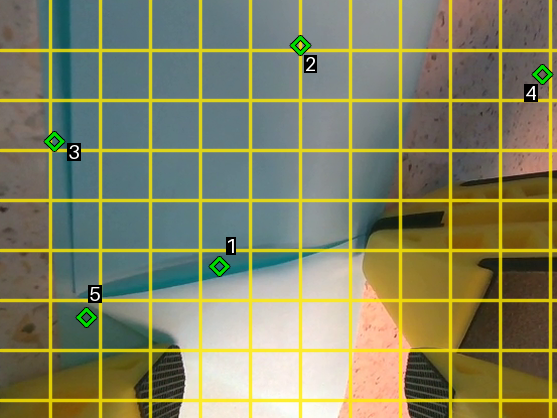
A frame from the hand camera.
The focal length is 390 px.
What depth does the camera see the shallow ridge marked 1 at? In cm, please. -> 9.5cm
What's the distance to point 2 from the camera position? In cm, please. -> 8.9cm
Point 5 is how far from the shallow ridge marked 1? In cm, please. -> 3.0cm
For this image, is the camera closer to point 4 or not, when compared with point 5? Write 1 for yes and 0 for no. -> 0
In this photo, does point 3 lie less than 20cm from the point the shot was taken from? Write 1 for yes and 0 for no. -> 1
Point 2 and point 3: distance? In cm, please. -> 5.4cm
